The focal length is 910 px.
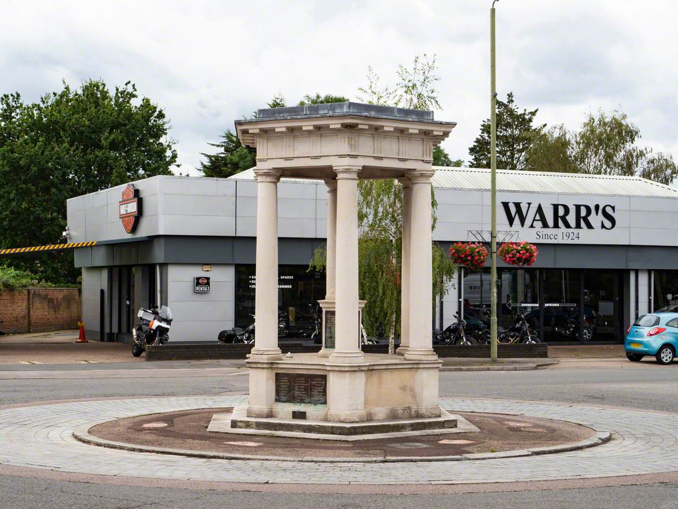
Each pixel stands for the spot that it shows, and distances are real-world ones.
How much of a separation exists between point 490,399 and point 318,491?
30.4ft

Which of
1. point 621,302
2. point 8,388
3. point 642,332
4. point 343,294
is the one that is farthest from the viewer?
point 621,302

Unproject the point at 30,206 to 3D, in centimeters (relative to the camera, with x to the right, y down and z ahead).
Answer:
(-1649, -258, 4866)

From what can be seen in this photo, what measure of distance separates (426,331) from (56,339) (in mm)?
26704

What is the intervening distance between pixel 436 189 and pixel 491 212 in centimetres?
610

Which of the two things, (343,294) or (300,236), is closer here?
(343,294)

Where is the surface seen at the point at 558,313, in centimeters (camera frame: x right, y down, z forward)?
(849, 226, 3522)

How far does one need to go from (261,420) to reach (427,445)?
2.48 m

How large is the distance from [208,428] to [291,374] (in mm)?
1427

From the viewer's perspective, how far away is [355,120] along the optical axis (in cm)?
1301

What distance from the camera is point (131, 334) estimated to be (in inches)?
1347

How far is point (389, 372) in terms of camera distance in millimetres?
13398

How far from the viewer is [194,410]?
1526 centimetres

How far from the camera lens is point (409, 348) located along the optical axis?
45.8 feet

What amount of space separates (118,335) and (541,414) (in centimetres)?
2350

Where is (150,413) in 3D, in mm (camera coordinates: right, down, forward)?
(-3094, 2595, 14914)

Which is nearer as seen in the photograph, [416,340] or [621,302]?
[416,340]

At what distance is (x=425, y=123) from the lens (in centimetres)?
1358

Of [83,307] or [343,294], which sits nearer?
[343,294]

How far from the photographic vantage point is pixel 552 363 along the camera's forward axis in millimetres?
27641

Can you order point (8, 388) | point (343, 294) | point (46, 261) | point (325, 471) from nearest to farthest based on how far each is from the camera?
point (325, 471) < point (343, 294) < point (8, 388) < point (46, 261)

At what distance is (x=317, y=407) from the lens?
13.1 meters

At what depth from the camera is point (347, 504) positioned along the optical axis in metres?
8.45
